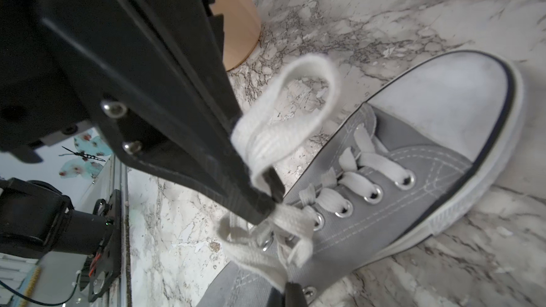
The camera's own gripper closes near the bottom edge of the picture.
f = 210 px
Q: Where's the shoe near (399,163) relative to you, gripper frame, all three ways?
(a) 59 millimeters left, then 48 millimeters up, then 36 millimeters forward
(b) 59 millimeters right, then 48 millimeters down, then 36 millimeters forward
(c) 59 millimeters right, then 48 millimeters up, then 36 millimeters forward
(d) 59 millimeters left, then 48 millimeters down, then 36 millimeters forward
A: c
